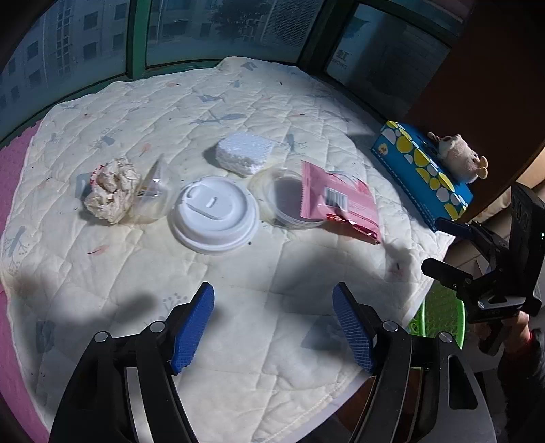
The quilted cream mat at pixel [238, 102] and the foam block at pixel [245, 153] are 8 in apart.
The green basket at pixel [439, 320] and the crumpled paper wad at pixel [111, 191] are 29 in apart.
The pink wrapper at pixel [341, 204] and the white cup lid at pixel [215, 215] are 5 in apart.
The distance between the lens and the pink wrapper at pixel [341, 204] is 9 in.
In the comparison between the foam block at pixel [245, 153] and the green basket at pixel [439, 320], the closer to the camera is the foam block.
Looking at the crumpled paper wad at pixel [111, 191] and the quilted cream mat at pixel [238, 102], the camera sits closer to the crumpled paper wad.
